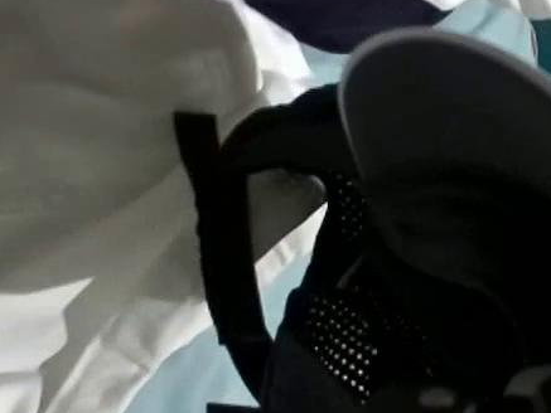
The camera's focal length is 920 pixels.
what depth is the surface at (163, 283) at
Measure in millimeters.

Close to 408 millimeters.

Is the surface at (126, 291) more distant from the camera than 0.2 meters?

Yes

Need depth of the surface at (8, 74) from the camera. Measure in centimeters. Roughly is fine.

I'd estimate 37 centimeters.

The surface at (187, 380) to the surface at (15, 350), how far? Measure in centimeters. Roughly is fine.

Best guess: 18 centimeters.

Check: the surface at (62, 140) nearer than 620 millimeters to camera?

Yes

